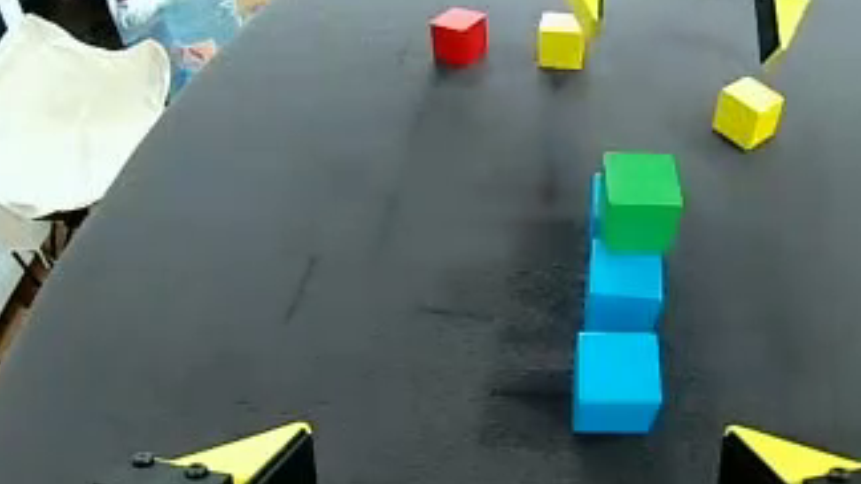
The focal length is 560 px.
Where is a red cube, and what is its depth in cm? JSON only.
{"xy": [455, 30], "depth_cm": 37.5}
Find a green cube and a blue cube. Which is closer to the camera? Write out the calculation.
Green cube: at (639, 184), depth ≈ 22.2 cm
Blue cube: at (615, 378), depth ≈ 19.7 cm
Depths: 19.7 < 22.2
Closer: blue cube
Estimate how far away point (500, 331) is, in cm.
24.7
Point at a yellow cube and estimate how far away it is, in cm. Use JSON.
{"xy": [750, 110], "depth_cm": 30.9}
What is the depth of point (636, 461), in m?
0.20
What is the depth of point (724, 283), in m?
0.26
